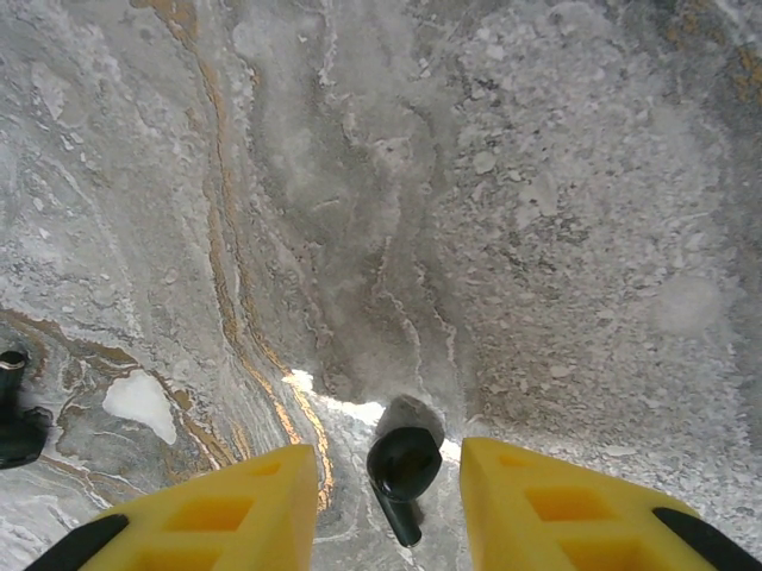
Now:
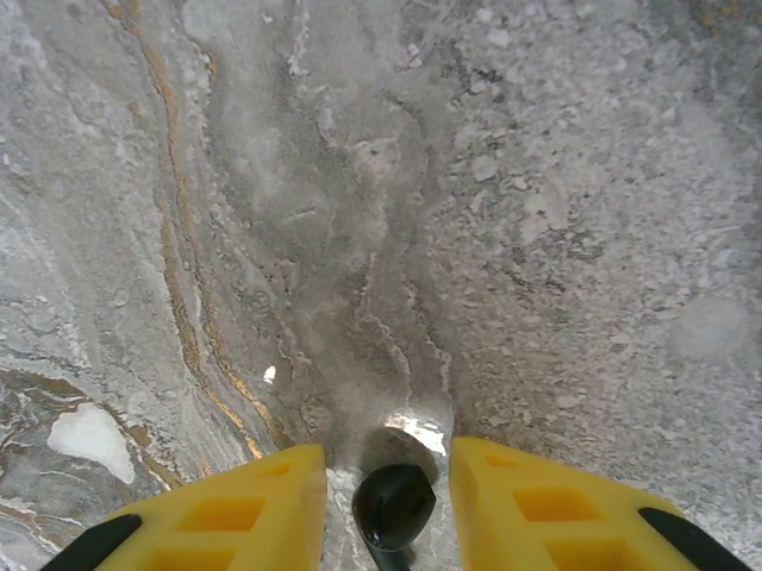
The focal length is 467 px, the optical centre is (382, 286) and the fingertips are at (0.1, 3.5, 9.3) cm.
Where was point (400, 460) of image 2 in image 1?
[410, 424]
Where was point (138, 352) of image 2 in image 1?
[184, 324]
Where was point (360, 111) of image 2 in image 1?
[378, 114]
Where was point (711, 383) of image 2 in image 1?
[689, 355]
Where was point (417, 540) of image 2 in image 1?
[425, 499]
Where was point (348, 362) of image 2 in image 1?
[365, 334]
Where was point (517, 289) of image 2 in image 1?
[513, 269]
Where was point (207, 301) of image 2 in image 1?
[245, 279]
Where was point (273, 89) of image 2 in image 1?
[305, 97]
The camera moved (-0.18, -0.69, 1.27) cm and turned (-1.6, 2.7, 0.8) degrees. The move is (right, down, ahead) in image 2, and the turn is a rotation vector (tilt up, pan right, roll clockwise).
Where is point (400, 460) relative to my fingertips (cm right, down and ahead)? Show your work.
In image 1: (410, 424)
Lens distortion: small
Corrected for the turn = (410, 424) rotated by (1.6, -2.7, -0.8) degrees = (390, 409)
Disparity in y = 409 − 460 = -51 px
Pixels from centre = 409 − 286 = 123 px
Depth = (focal length × move down − pixels from centre × move ahead) ÷ disparity = (467 × (-0.69) − 123 × 1.27) ÷ (-51) = (-322.23 − 156.21) ÷ (-51) = -478.44 ÷ (-51) = 9.4 cm
Right of the camera = (x − centre x) × depth ÷ focal length = (400 − 382) × 9.4 ÷ 467 = 0.4 cm
Down from the camera = (y − centre y) × depth ÷ focal length = (460 − 286) × 9.4 ÷ 467 = 3.5 cm
Offset = (right, down, depth) − fingertips = (0.4, 3.5, 9.4) − (0.1, 3.5, 9.3) = (0.3, 0.0, 0.1) cm
Would the fingertips close on that exact spot? yes
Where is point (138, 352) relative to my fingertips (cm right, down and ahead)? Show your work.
In image 1: (184, 324)
Lens distortion: small
Corrected for the turn = (184, 324) rotated by (1.6, -2.7, -0.8) degrees = (158, 315)
Disparity in y = 315 − 352 = -37 px
Pixels from centre = 315 − 286 = 29 px
Depth = (focal length × move down − pixels from centre × move ahead) ÷ disparity = (467 × (-0.69) − 29 × 1.27) ÷ (-37) = (-322.23 − 36.83) ÷ (-37) = -359.06 ÷ (-37) = 9.7 cm
Right of the camera = (x − centre x) × depth ÷ focal length = (138 − 382) × 9.7 ÷ 467 = -5.1 cm
Down from the camera = (y − centre y) × depth ÷ focal length = (352 − 286) × 9.7 ÷ 467 = 1.4 cm
Offset = (right, down, depth) − fingertips = (-5.1, 1.4, 9.7) − (0.1, 3.5, 9.3) = (-5.2, -2.1, 0.4) cm
Would the fingertips close on that exact spot? no
